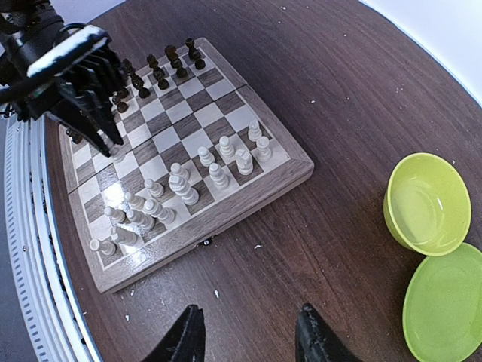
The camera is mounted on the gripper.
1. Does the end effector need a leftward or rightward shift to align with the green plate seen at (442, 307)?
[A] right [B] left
A
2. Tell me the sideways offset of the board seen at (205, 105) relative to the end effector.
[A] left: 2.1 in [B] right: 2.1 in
A
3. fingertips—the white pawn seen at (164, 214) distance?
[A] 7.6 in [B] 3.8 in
A
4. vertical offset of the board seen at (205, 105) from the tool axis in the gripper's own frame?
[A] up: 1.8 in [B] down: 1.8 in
A
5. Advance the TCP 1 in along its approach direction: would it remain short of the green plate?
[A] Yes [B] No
A
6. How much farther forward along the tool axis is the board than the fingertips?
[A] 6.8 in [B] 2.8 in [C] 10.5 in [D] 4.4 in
C
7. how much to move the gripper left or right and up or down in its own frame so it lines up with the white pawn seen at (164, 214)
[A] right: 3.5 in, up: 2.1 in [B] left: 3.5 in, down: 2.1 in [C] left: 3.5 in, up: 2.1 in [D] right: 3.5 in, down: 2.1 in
B
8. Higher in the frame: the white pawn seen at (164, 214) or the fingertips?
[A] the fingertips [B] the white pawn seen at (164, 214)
B
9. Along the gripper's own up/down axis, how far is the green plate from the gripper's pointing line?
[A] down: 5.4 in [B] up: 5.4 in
A
